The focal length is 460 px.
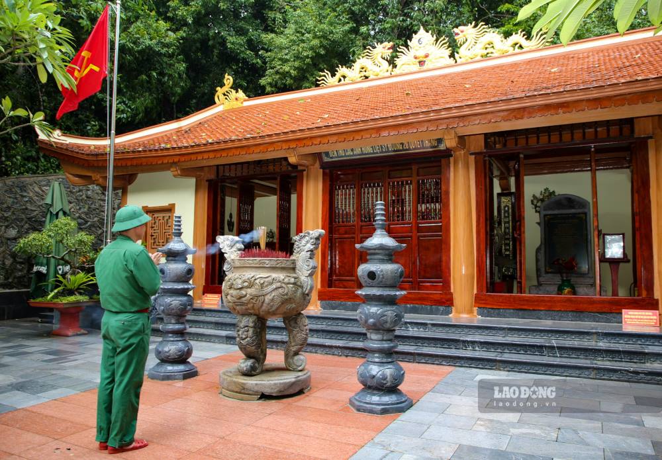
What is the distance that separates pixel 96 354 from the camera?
597cm

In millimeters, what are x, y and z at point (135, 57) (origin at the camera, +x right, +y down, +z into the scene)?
(-6382, -5637, 15141)

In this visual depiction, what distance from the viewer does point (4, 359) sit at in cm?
561

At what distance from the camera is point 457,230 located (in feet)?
23.1

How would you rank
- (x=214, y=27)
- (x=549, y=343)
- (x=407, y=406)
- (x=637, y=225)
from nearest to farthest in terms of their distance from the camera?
(x=407, y=406) → (x=549, y=343) → (x=637, y=225) → (x=214, y=27)

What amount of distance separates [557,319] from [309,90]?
6837mm

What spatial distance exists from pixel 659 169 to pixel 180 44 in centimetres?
1619

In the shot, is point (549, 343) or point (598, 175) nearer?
point (549, 343)

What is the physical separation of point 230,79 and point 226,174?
2579 millimetres

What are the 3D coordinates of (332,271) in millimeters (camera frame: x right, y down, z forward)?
(29, 722, 8031)

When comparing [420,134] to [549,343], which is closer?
[549,343]

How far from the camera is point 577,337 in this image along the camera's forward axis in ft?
17.3

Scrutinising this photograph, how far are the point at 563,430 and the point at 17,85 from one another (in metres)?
14.9

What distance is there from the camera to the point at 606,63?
6.85 meters

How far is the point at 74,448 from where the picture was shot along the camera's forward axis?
2.96m

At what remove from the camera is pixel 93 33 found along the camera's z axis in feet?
24.1

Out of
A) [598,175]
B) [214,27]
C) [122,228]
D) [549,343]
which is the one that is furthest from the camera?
[214,27]

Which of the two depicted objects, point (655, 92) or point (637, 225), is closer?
point (655, 92)

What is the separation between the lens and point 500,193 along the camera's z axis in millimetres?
8859

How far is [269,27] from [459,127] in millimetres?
16157

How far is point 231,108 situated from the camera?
419 inches

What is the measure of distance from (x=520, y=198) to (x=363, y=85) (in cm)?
432

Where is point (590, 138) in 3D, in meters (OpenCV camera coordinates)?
(3.74, -1.32, 6.67)
